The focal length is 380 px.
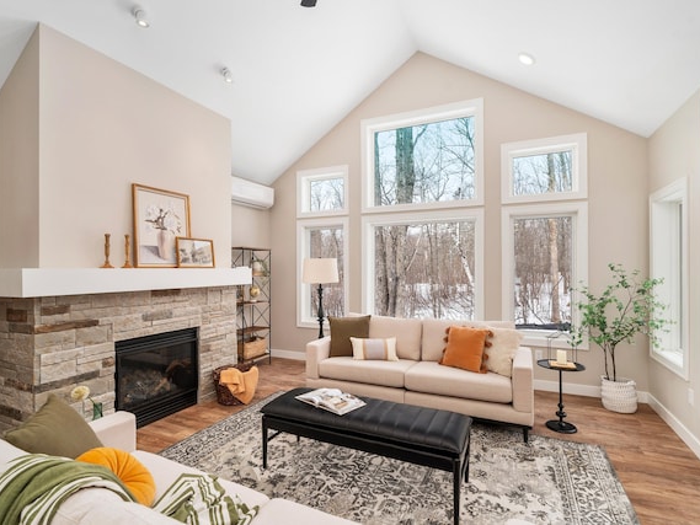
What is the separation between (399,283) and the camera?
16.9 feet

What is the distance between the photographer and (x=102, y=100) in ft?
10.3

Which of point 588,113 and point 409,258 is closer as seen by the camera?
point 588,113

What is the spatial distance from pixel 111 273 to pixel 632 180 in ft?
16.4

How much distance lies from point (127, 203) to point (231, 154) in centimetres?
178

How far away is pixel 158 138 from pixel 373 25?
2.52 metres

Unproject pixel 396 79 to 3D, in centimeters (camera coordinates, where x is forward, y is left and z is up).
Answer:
(498, -62, 243)

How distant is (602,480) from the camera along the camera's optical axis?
245 cm

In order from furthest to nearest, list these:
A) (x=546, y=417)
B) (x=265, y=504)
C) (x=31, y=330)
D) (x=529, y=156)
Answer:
(x=529, y=156)
(x=546, y=417)
(x=31, y=330)
(x=265, y=504)

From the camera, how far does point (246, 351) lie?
5.03 m

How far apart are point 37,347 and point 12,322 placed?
0.34 metres

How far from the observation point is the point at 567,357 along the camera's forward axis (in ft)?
13.6

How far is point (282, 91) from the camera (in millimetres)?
4322

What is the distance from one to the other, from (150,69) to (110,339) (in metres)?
2.43

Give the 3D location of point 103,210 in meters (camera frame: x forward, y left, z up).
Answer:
(3.15, 2.06, 0.43)

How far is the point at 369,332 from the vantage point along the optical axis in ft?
13.3

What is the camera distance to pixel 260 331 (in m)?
5.72

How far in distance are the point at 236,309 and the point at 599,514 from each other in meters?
4.18

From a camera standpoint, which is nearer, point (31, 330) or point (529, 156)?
point (31, 330)

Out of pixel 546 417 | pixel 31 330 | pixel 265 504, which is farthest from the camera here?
pixel 546 417

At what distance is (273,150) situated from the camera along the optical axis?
16.9 ft

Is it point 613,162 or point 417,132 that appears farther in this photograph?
point 417,132

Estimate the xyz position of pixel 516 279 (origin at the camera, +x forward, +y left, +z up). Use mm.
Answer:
(4450, -1967, -205)
